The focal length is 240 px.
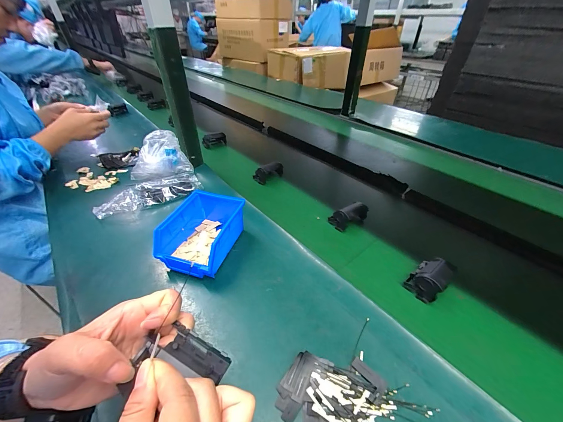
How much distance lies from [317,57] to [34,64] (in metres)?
1.50

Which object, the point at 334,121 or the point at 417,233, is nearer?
the point at 417,233

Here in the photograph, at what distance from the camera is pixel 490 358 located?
305mm

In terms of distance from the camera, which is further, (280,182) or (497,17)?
(497,17)

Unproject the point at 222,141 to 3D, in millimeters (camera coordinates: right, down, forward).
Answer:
(-199, -233, 818)

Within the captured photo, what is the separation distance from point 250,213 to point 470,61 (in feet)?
3.94

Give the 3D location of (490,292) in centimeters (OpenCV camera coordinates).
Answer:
(38.6, 15.1, 44.9)

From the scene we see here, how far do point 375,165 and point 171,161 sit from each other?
0.58 metres

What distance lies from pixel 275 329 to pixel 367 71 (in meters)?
1.66

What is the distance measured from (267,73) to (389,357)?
202.9cm

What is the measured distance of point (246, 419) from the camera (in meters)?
0.17

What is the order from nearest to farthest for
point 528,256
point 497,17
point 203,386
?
point 203,386 → point 528,256 → point 497,17

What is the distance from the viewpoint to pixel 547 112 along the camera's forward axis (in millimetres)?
882

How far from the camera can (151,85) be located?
1656mm

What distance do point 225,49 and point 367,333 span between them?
7.186 feet

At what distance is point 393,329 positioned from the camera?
12.78 inches

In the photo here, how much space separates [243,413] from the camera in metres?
0.17

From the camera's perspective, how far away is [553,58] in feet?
2.70

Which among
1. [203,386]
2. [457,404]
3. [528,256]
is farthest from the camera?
[528,256]

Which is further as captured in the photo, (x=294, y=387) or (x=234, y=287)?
(x=234, y=287)

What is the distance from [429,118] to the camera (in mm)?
1029

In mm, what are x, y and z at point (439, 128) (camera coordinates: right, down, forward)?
(623, -327, 959)

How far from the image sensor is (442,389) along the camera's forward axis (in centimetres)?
27.6
